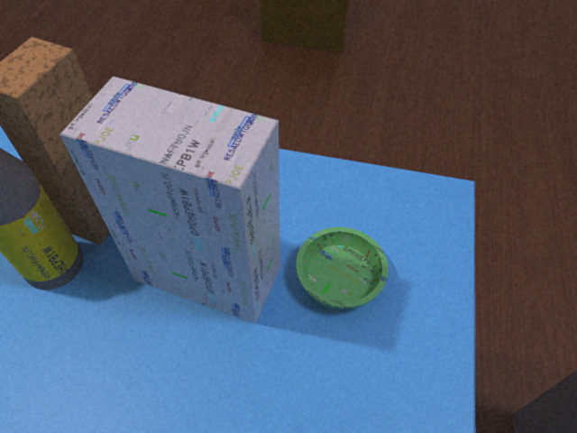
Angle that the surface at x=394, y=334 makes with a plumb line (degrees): 90°
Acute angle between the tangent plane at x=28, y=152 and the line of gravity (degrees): 0°
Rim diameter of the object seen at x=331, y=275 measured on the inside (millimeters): 66 mm
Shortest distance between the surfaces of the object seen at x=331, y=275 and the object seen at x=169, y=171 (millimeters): 14 mm
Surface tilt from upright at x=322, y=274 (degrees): 90°
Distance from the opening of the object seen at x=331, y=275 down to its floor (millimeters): 14 mm
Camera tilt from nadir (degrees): 36°
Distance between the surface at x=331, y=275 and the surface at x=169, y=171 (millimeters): 194 mm
